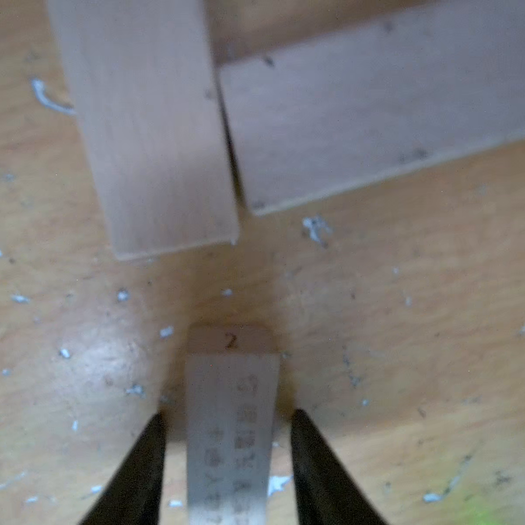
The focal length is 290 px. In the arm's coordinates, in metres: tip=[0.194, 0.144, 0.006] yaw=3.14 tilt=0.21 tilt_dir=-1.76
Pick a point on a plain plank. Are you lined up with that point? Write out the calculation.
Plain plank: pixel (369, 103)
Going straight down, the gripper lands at: (220, 428)
Error right in the picture: about 0.029 m
Error up in the picture: about 0.087 m
Picture right, in the arm's axes = (cos(yaw), sin(yaw)) = (cos(3.14), sin(3.14)) = (-1.000, 0.002)
Picture up, in the arm's axes = (-sin(yaw), cos(yaw)) = (-0.002, -1.000)
Move = error right * picture right + error up * picture up = 0.029 * (-1.000, 0.002) + 0.087 * (-0.002, -1.000) = (-0.029, -0.087) m
Target = tip + move = (0.194, 0.144) + (-0.029, -0.087) = (0.165, 0.057) m
Distance to move = sqrt((-0.029)^2 + (-0.087)^2) = 0.092 m
Lined up (within 0.02 m)? 0.092 >= 0.02, so no
